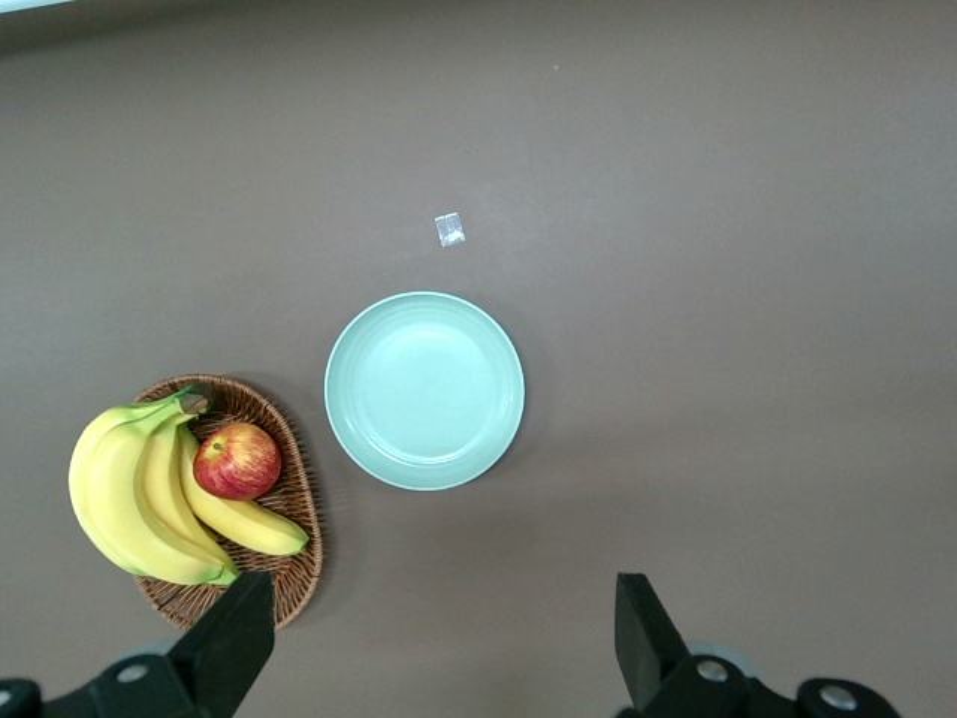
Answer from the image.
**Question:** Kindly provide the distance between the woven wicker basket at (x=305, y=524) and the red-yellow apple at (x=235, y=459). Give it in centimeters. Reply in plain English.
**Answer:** The segment joining the woven wicker basket at (x=305, y=524) and the red-yellow apple at (x=235, y=459) has a length of 10.3 centimeters.

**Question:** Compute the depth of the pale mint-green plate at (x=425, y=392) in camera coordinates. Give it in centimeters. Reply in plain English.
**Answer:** Measured from the camera, the pale mint-green plate at (x=425, y=392) is 59.1 centimeters away.

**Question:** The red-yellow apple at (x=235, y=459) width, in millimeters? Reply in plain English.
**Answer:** The real width of the red-yellow apple at (x=235, y=459) is roughly 74 millimeters.

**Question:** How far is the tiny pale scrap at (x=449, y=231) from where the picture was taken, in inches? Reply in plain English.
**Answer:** The tiny pale scrap at (x=449, y=231) appears at a camera distance of 22.9 inches.

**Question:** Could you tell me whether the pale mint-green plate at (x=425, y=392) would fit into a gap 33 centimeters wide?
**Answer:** Yes

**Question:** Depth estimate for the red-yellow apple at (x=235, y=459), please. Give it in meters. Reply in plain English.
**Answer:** From where the picture was taken, the red-yellow apple at (x=235, y=459) is about 0.543 meters away.

